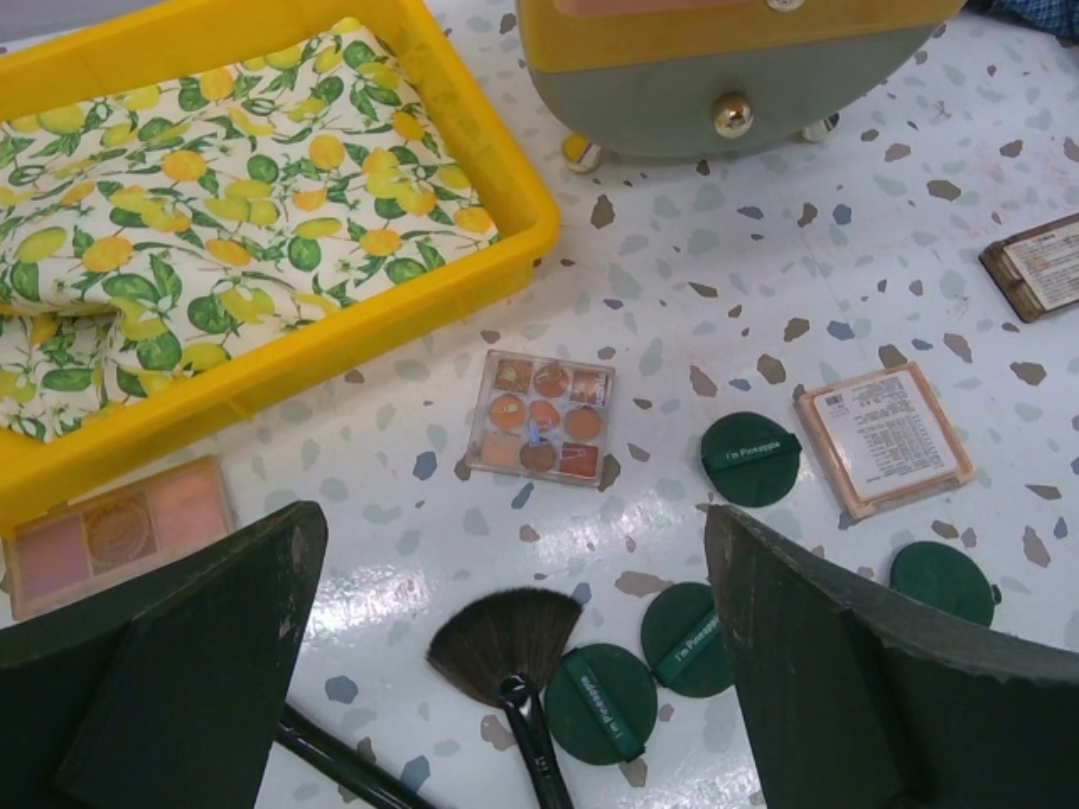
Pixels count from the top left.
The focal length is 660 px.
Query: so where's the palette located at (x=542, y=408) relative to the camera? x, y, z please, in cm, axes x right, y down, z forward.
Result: (-0.4, -0.1, 35.2)
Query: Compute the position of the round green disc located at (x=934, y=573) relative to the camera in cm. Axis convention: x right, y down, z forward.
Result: (19.2, 8.2, 32.4)
